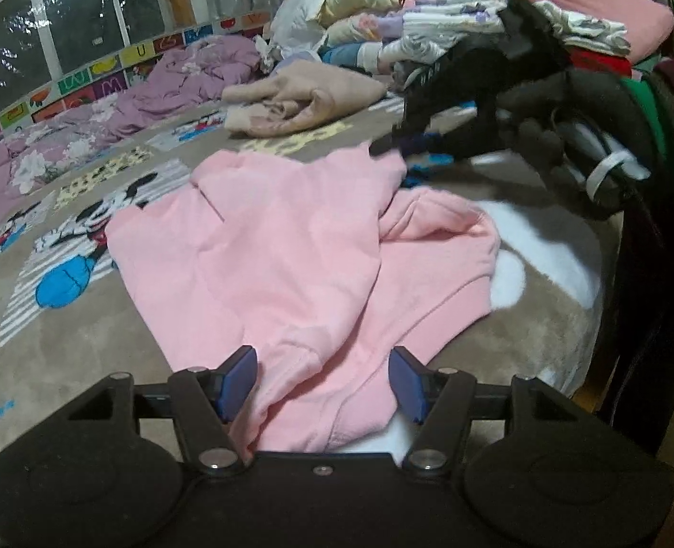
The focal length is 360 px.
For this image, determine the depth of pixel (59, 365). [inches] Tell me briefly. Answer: I'd say 7.4 inches.
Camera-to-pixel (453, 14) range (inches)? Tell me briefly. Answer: Around 19.3 inches.
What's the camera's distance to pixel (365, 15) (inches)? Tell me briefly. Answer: It's roughly 32.1 inches from the lens.
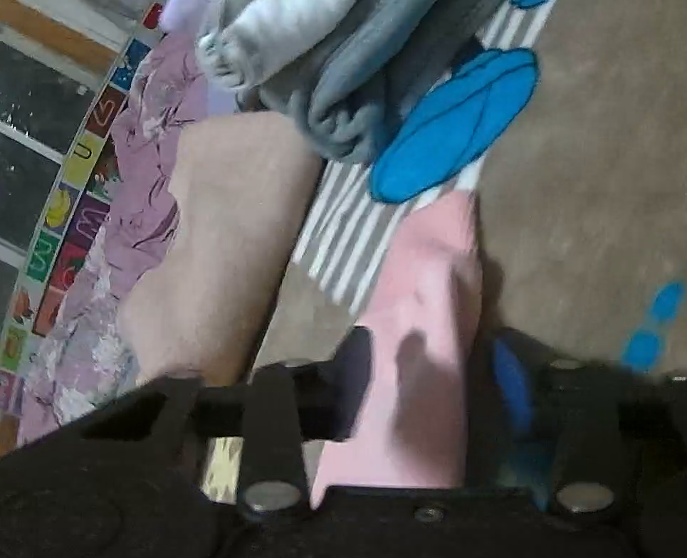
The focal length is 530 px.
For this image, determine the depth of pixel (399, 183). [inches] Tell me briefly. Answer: I'd say 10.1 inches.
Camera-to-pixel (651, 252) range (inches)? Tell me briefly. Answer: Around 4.4 inches.
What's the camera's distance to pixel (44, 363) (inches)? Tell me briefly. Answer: It's roughly 59.0 inches from the lens.
